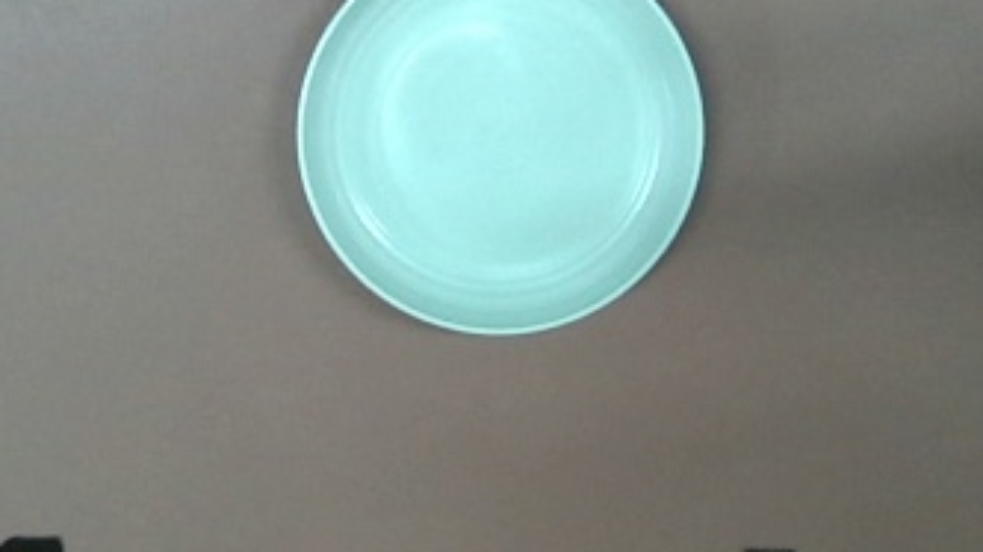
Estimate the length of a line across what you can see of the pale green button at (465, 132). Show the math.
Real size ≈ 18.6 cm
Opposite edges: (299, 132), (701, 132)
Size in the image = 701 - 299 = 402 px
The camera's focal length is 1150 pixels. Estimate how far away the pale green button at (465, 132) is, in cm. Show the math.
Distance = focal length * real size / size in the image = 1150 * 18.6 / 402 = 53.2 cm
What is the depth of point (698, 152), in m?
0.527
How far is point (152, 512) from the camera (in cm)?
57.9
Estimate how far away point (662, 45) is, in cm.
52.6
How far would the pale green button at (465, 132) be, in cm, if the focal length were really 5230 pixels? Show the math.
Distance = focal length * real size / size in the image = 5230 * 18.6 / 402 = 242.0 cm
